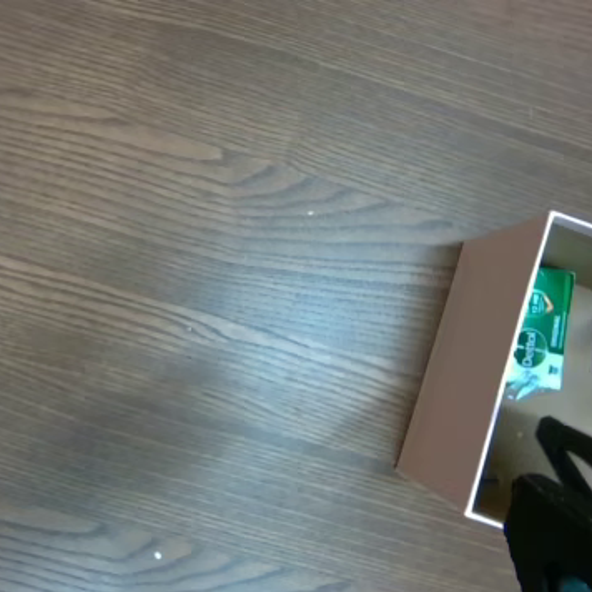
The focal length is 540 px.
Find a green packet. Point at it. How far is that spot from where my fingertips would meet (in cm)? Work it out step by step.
Where the fingertips would meet: pixel (240, 492), depth ≈ 9.5 cm
Green packet: pixel (534, 365), depth ≈ 38.7 cm
Forward = object depth − fingertip depth = 38.7 − 9.5 = 29.2 cm
Right of the fingertips ≈ 20.9 cm
Down from the fingertips ≈ 1.3 cm
Distance = √(forward² + right² + down²) = √(29.2² + 20.9² + 1.3²) = 35.9 cm
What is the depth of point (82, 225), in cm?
39.1
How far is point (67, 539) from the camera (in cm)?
37.4
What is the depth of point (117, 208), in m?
0.395
